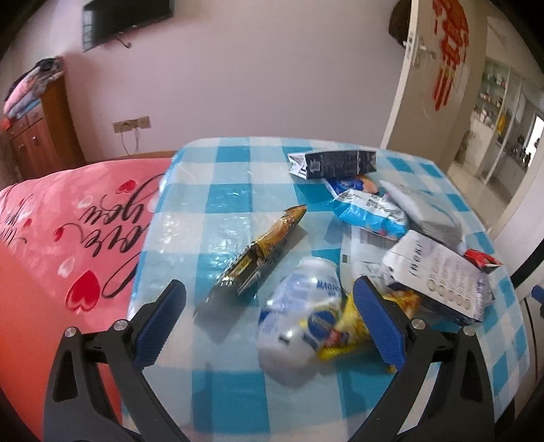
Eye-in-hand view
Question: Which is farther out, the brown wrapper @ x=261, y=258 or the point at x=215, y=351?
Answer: My answer is the brown wrapper @ x=261, y=258.

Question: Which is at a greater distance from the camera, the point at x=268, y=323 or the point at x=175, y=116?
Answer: The farther one is the point at x=175, y=116.

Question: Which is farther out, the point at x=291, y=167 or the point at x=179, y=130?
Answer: The point at x=179, y=130 is more distant.

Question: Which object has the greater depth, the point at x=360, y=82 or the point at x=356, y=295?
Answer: Farther: the point at x=360, y=82

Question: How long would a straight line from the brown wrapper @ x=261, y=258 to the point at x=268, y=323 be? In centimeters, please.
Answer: Around 6.6 cm.

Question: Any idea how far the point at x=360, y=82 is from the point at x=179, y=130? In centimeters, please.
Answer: Estimated: 127.0 cm.

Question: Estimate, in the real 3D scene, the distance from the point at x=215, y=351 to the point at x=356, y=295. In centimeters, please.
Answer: I'd say 11.3 cm.

